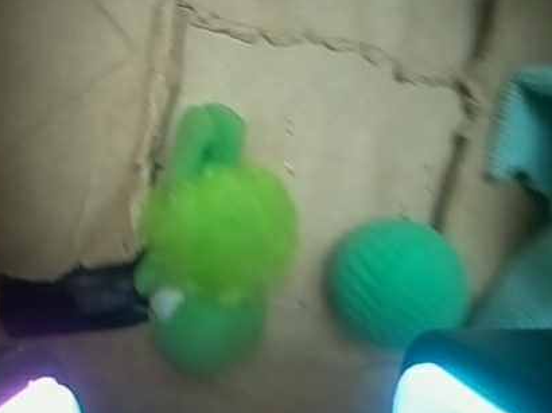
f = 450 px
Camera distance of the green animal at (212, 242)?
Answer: around 12.1 cm
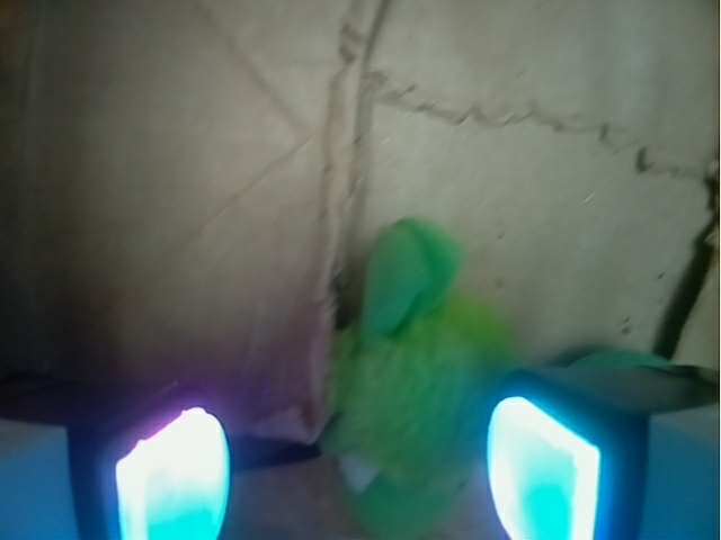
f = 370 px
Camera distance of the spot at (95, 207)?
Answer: around 9.1 cm
